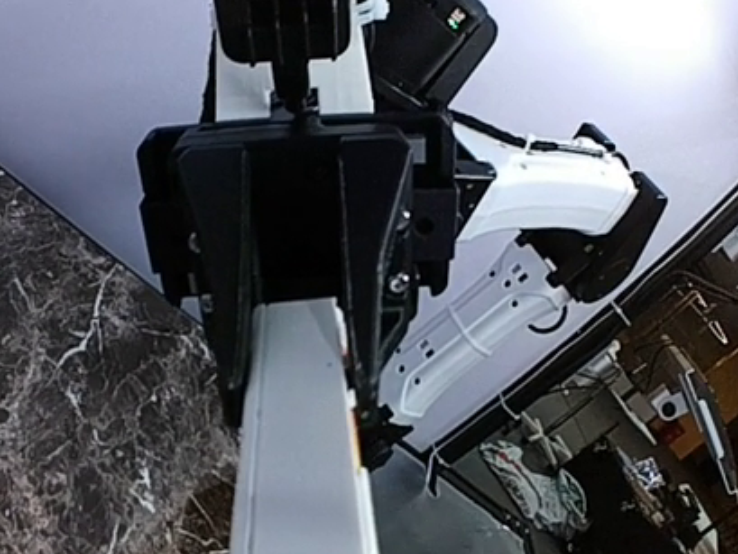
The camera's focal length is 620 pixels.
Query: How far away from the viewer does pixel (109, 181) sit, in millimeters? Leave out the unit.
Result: 705
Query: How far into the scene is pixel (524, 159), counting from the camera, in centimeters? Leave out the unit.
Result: 37.0
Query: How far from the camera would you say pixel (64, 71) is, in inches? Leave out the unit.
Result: 25.3
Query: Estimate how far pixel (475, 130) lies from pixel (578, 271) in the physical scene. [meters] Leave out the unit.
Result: 0.191
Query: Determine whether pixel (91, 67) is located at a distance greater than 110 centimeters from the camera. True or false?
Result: false
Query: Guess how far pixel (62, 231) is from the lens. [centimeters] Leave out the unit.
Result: 62.4
